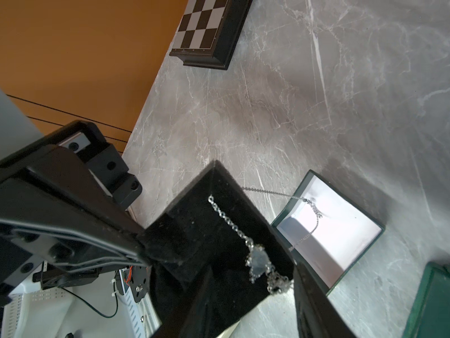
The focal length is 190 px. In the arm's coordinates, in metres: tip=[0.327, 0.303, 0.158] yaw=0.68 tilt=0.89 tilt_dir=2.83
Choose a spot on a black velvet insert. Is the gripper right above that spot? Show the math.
Black velvet insert: at (188, 241)
Where the gripper would land: (254, 272)
Error right in the picture ≈ -0.021 m
Error up in the picture ≈ 0.015 m
Picture right, in the arm's axes = (cos(yaw), sin(yaw)) = (cos(0.68), sin(0.68)) = (0.778, 0.629)
Picture up, in the arm's axes = (-sin(yaw), cos(yaw)) = (-0.629, 0.778)
Move = error right * picture right + error up * picture up = -0.021 * (0.778, 0.629) + 0.015 * (-0.629, 0.778) = (-0.026, -0.002) m
Goal = tip + move = (0.327, 0.303) + (-0.026, -0.002) = (0.301, 0.301) m
Distance to move = sqrt((-0.026)^2 + (-0.002)^2) = 0.026 m
Lined up (within 0.02 m)? 0.026 >= 0.02, so no
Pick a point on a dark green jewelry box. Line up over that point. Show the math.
Dark green jewelry box: at (297, 194)
Where the gripper would land: (254, 272)
Error right in the picture ≈ -0.028 m, after correcting for the viewing angle (in raw pixels, the point is right of the landing spot)
Error up in the picture ≈ 0.051 m
Picture right, in the arm's axes = (cos(yaw), sin(yaw)) = (cos(0.68), sin(0.68)) = (0.778, 0.629)
Picture up, in the arm's axes = (-sin(yaw), cos(yaw)) = (-0.629, 0.778)
Move = error right * picture right + error up * picture up = -0.028 * (0.778, 0.629) + 0.051 * (-0.629, 0.778) = (-0.054, 0.022) m
Goal = tip + move = (0.327, 0.303) + (-0.054, 0.022) = (0.273, 0.325) m
Distance to move = sqrt((-0.054)^2 + 0.022^2) = 0.058 m
Lined up already (within 0.02 m)? 0.058 >= 0.02, so no
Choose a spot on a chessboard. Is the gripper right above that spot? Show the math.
Chessboard: at (207, 34)
Where the gripper would land: (254, 272)
Error right in the picture ≈ -0.170 m
Error up in the picture ≈ 0.325 m
Picture right, in the arm's axes = (cos(yaw), sin(yaw)) = (cos(0.68), sin(0.68)) = (0.778, 0.629)
Picture up, in the arm's axes = (-sin(yaw), cos(yaw)) = (-0.629, 0.778)
Move = error right * picture right + error up * picture up = -0.170 * (0.778, 0.629) + 0.325 * (-0.629, 0.778) = (-0.337, 0.146) m
Goal = tip + move = (0.327, 0.303) + (-0.337, 0.146) = (-0.010, 0.449) m
Distance to move = sqrt((-0.337)^2 + 0.146^2) = 0.367 m
Lined up (within 0.02 m)? 0.367 >= 0.02, so no
